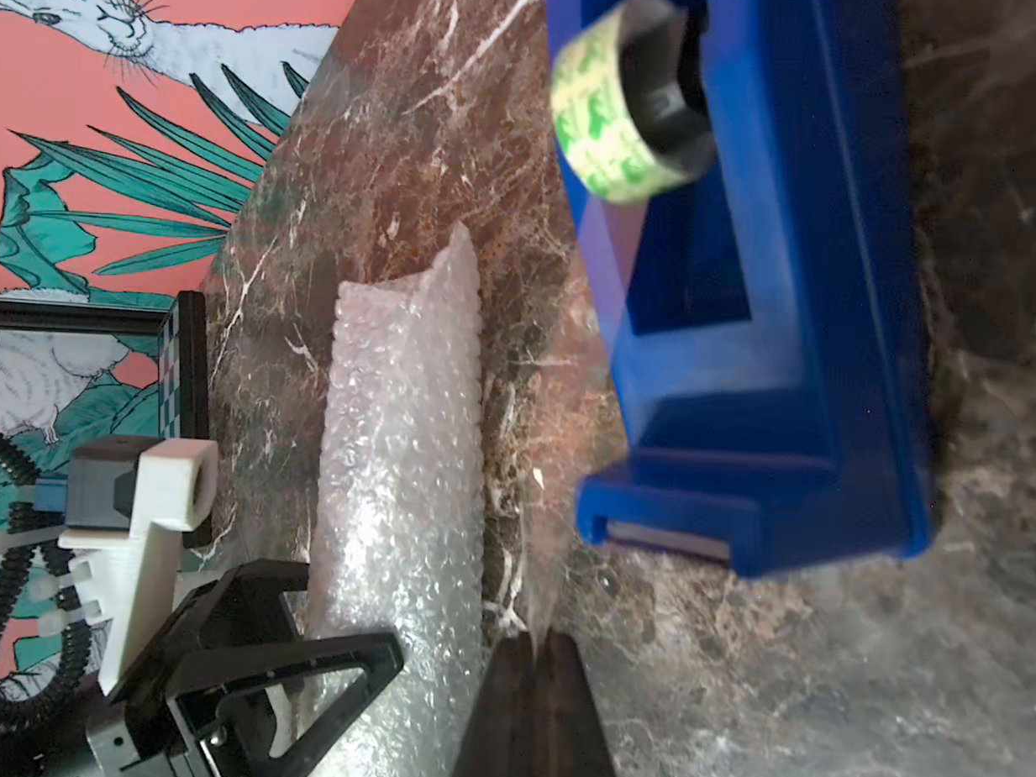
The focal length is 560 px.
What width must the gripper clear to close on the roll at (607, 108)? approximately 2.6 cm
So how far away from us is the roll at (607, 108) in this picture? approximately 10.9 cm
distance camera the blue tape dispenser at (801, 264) approximately 10.3 cm
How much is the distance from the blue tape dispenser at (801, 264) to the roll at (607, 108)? approximately 4.5 cm
